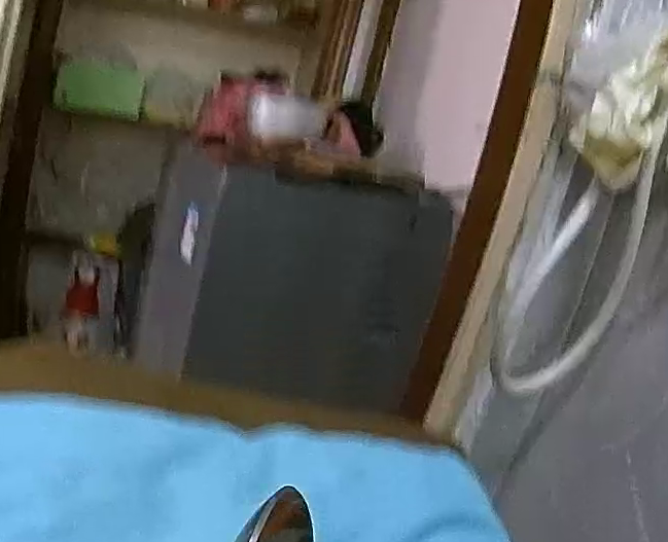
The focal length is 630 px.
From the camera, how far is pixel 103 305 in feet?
5.345

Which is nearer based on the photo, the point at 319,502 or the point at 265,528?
the point at 265,528

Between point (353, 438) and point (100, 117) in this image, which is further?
point (100, 117)

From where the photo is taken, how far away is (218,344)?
1.135 meters

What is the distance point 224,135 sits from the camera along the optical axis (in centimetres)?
164.2

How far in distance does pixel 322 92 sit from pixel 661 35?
134.9 cm

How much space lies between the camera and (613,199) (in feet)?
2.677

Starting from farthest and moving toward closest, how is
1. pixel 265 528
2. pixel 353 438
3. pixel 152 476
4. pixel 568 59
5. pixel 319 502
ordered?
pixel 568 59
pixel 353 438
pixel 319 502
pixel 152 476
pixel 265 528

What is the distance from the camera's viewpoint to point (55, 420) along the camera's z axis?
33.2 centimetres

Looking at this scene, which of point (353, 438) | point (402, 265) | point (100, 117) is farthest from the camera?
point (100, 117)

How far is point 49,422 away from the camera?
329 millimetres

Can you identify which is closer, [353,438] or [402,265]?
[353,438]

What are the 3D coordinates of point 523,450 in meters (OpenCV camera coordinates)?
(0.303, 0.264, 0.931)

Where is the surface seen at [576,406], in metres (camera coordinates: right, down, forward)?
(0.354, 0.175, 0.851)

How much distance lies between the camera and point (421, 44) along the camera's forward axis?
1611 mm

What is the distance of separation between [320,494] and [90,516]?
140mm

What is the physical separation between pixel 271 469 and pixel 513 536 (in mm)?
678

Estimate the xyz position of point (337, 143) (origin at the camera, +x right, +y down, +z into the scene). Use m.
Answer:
(0.014, -0.298, 1.457)

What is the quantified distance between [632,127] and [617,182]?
0.080 meters

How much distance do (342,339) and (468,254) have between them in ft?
1.258

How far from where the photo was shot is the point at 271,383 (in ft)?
3.946

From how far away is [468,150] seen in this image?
132.1cm

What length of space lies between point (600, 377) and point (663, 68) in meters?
0.423
